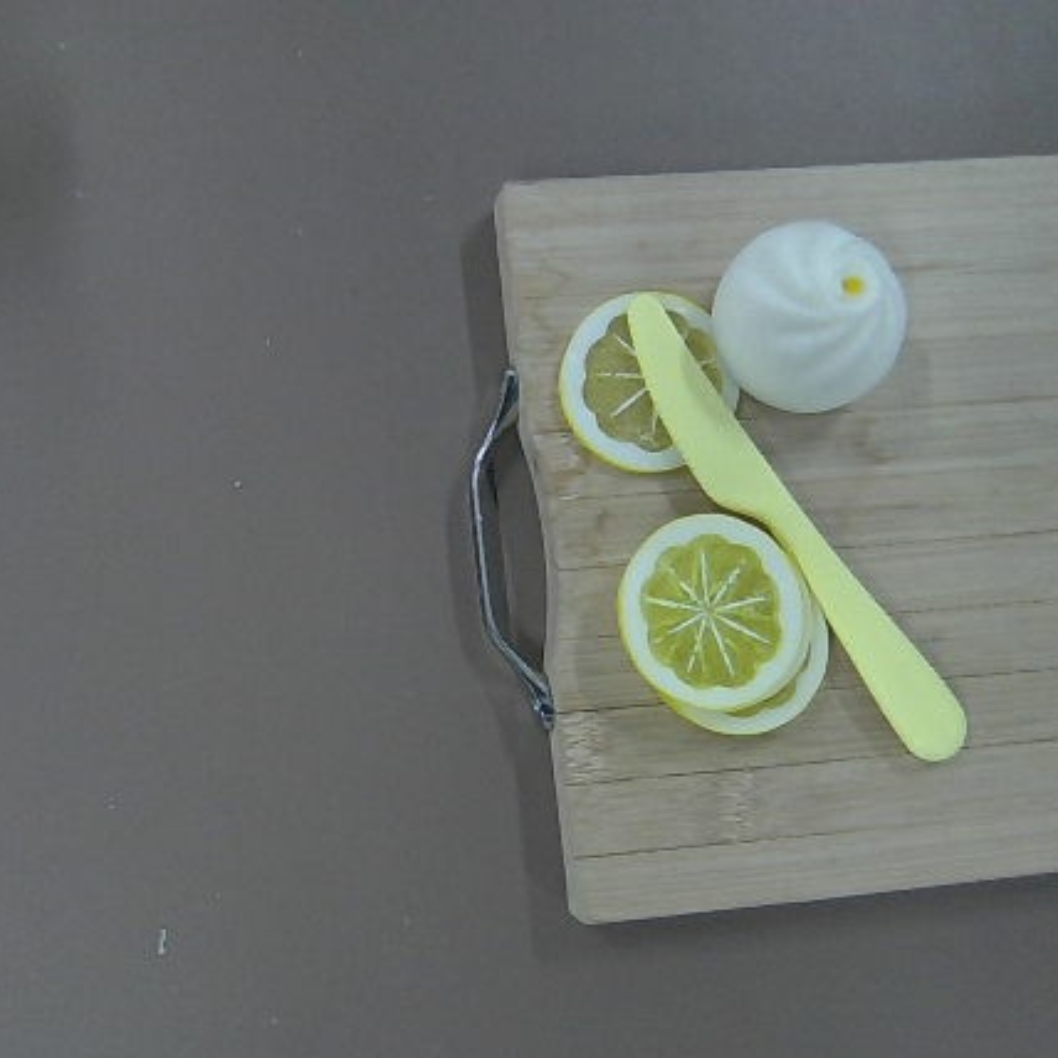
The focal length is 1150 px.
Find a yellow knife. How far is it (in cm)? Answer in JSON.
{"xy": [723, 456], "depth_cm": 36.1}
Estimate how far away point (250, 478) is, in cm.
37.1
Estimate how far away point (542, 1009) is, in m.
0.357
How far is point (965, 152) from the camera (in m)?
0.406
